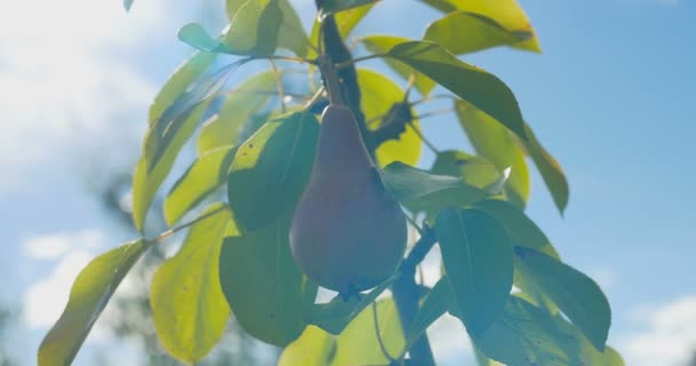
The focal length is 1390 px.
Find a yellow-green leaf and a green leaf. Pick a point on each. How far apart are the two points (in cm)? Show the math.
Yellow-green leaf: at (192, 291), depth ≈ 86.6 cm
Green leaf: at (171, 140), depth ≈ 76.3 cm
Gap in the image plane ≈ 9.1 cm
Depth gap = 86.6 − 76.3 = 10.3 cm
Distance = √(gap in the image plane² + depth gap²) = √(9.1² + 10.3²) = 13.7 cm
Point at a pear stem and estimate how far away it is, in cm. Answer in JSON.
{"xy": [331, 80], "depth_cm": 77.8}
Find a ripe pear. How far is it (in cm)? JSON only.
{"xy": [347, 214], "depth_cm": 67.7}
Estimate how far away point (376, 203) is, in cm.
67.9
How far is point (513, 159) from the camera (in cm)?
92.5
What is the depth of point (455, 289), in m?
0.694
